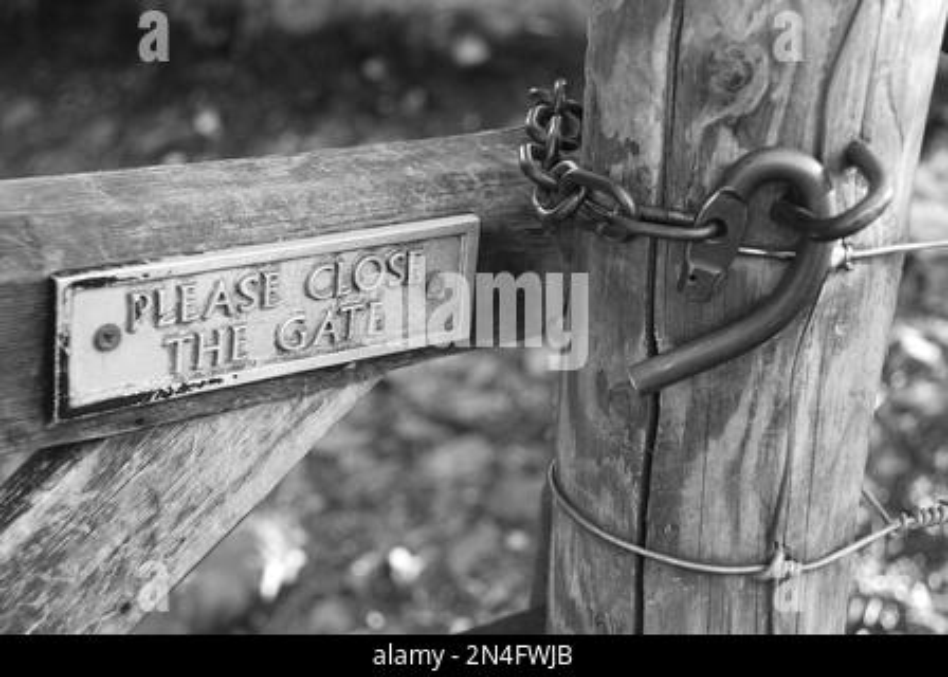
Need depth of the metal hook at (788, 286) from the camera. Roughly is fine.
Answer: 69 cm
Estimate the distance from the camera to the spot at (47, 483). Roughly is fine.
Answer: 71 cm
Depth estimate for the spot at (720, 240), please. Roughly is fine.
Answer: 69 cm
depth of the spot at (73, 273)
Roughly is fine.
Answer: 67 cm
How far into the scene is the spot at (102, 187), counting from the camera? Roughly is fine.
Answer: 71 cm
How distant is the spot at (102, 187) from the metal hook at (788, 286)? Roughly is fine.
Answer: 26 cm
